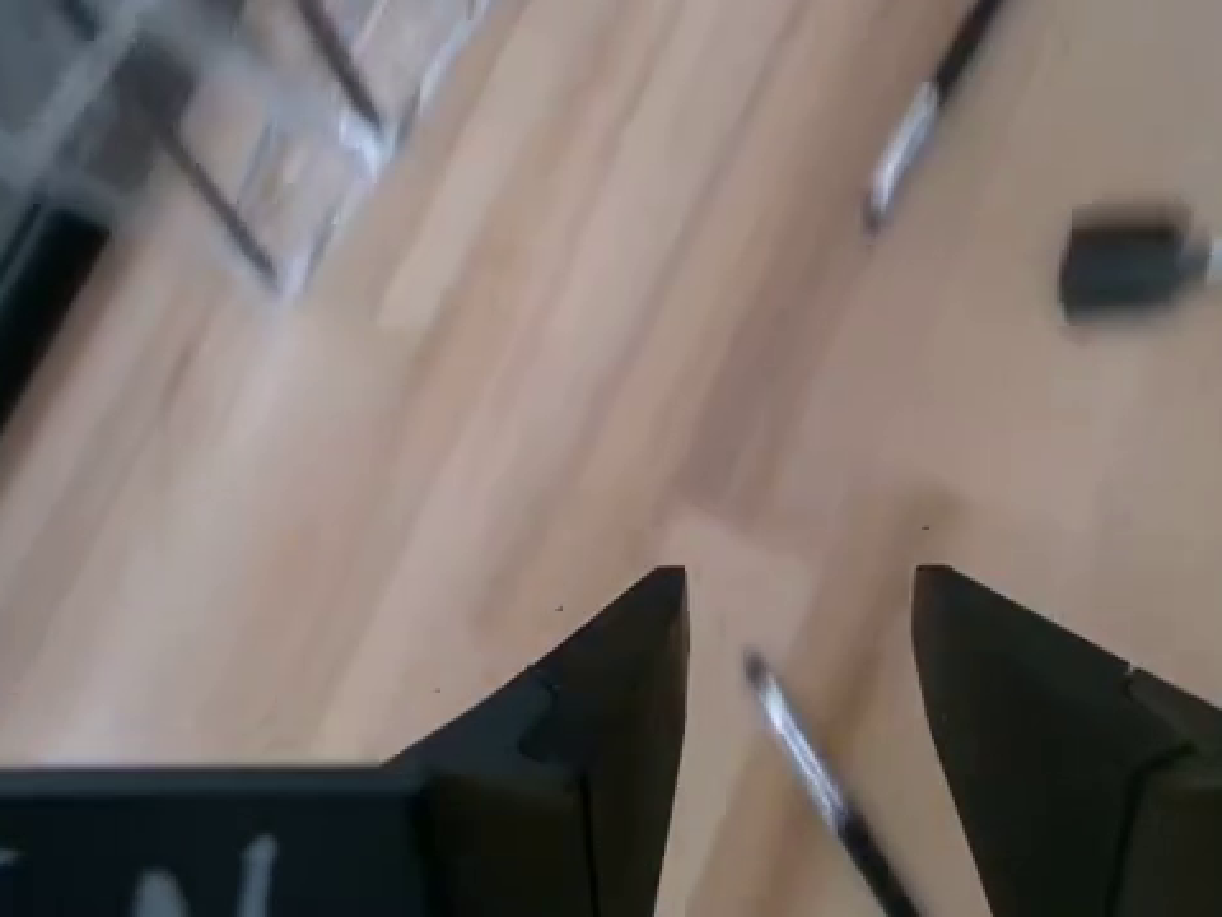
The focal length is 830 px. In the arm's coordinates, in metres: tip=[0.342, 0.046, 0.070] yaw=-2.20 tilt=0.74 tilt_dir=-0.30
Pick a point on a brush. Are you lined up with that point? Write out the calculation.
Brush: pixel (818, 780)
Going straight down, the gripper lands at: (883, 671)
Offset right in the image ≈ -0.016 m
Offset up in the image ≈ -0.023 m
Image right, in the arm's axes = (cos(yaw), sin(yaw)) = (cos(-2.20), sin(-2.20)) = (-0.589, -0.808)
Image up, in the arm's axes = (-sin(yaw), cos(yaw)) = (0.808, -0.589)
Move = offset right * image right + offset up * image up = -0.016 * (-0.589, -0.808) + (-0.023) * (0.808, -0.589) = (-0.009, 0.026) m
Target = tip + move = (0.342, 0.046) + (-0.009, 0.026) = (0.333, 0.072) m
Length of the move = sqrt((-0.009)^2 + 0.026^2) = 0.028 m
Lined up (within 0.02 m)? 0.028 >= 0.02, so no
